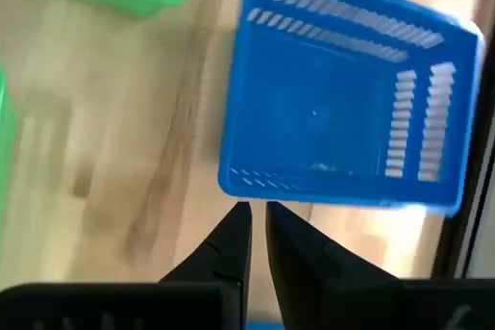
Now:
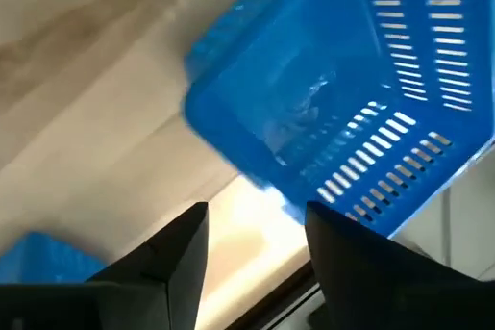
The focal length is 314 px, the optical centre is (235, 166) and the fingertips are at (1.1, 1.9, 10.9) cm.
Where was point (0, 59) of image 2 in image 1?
[137, 227]
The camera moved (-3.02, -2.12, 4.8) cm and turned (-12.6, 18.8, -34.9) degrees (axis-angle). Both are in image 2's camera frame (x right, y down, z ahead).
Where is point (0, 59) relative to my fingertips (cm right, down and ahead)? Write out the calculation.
Match in image 1: (137, 227)
Lens distortion: small, but the point shifts too little to triangulate reliably
Depth ≈ 11.3 cm
Right of the camera ≈ -8.6 cm
Down from the camera ≈ -3.9 cm
Offset = (right, down, depth) - fingertips = (-8.6, -3.9, 11.3) - (1.1, 1.9, 10.9) = (-9.7, -5.8, 0.4) cm
Would the fingertips close on that exact spot? no
